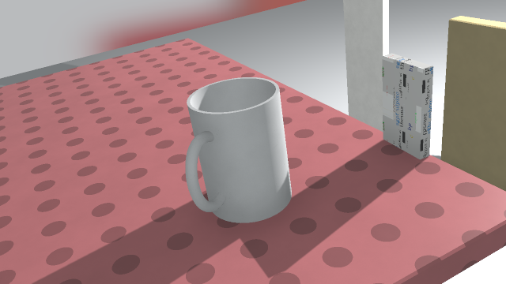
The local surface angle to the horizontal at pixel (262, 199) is 90 deg.
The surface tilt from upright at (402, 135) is 0 deg.
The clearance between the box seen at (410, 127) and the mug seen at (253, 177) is 14 cm.
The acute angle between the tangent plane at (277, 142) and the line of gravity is 0 deg.
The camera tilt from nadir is 63 deg.
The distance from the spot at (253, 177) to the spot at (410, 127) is 19 cm.
